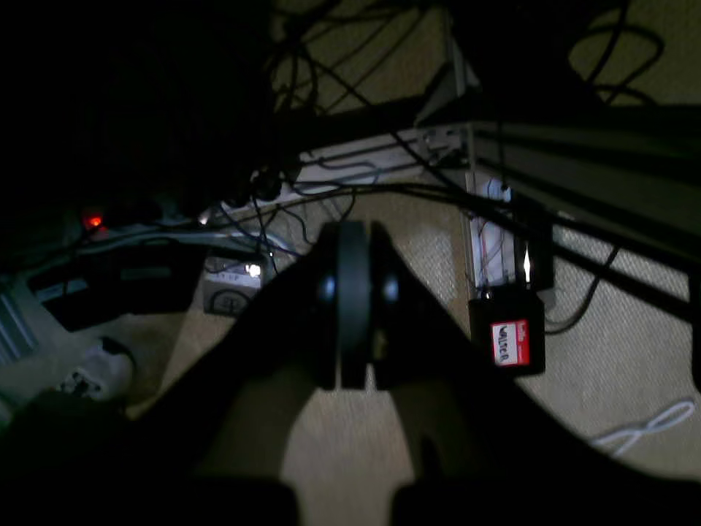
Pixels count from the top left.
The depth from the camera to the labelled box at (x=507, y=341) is 586mm.
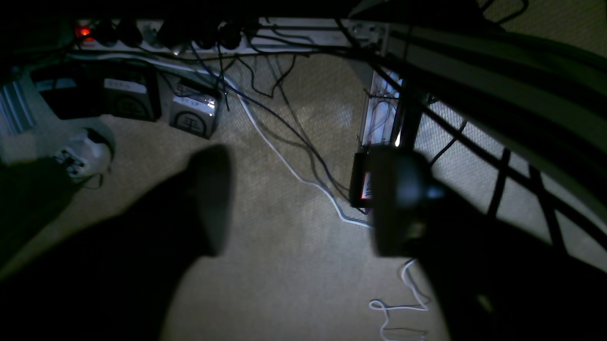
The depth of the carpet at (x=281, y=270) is 806mm.
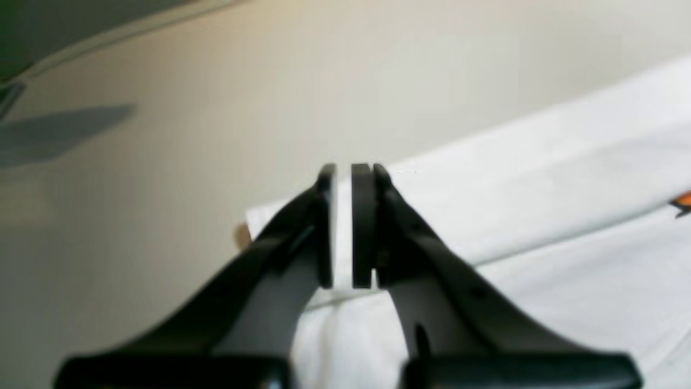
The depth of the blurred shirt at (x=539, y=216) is 200mm.
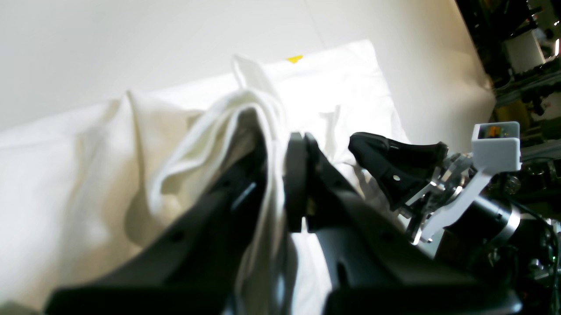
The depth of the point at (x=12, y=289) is 110mm.
